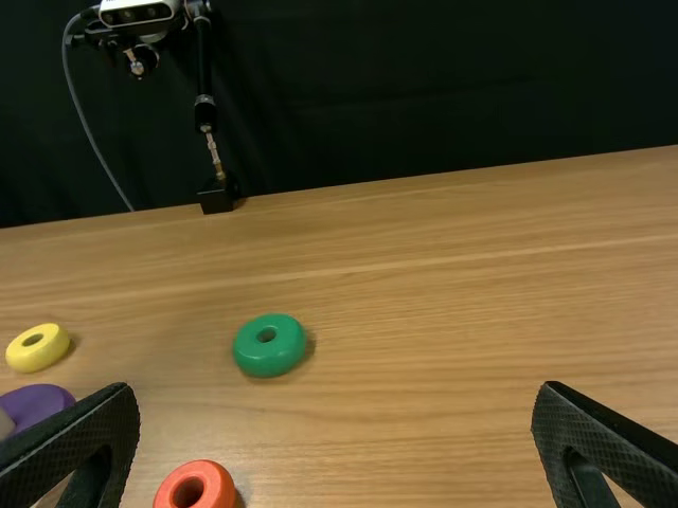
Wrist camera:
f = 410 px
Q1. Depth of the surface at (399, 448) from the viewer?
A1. Roughly 24.6 cm.

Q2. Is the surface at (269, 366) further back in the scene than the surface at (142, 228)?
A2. No.

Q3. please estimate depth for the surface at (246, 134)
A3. Roughly 69.7 cm.

